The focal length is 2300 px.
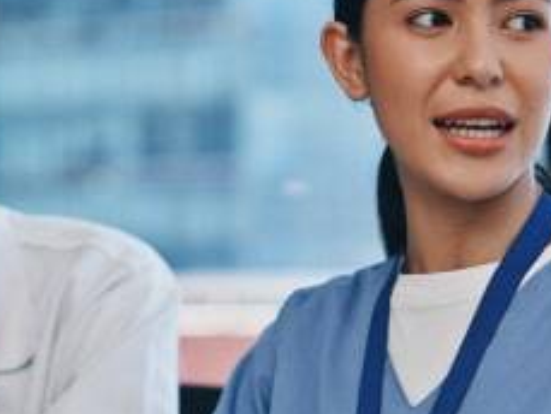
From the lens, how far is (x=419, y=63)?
1753 millimetres

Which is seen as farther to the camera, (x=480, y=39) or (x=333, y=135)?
(x=333, y=135)

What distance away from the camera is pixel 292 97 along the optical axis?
3.39m

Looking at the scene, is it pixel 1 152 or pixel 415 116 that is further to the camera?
pixel 1 152

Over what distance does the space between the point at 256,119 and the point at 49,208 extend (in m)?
0.51

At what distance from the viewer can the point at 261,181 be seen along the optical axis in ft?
11.2

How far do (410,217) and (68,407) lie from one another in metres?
0.55

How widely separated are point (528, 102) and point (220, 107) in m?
1.75

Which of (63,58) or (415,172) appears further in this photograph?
(63,58)

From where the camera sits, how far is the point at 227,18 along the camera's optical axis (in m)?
3.46

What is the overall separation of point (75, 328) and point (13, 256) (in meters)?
0.14

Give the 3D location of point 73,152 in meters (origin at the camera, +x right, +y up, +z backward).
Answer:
(-0.32, 0.09, -3.73)

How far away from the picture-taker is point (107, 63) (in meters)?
3.66

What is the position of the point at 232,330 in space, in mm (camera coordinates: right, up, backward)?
(-63, -182, -3388)

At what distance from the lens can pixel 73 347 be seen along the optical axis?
233 centimetres

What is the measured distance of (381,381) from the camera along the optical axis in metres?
1.76

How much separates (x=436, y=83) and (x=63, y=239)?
2.56 feet

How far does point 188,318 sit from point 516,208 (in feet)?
5.50

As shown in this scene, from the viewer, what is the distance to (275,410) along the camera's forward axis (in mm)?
1839

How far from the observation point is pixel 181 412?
2308 millimetres

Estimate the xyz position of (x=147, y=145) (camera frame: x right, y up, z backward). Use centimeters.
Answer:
(-20, 10, -360)
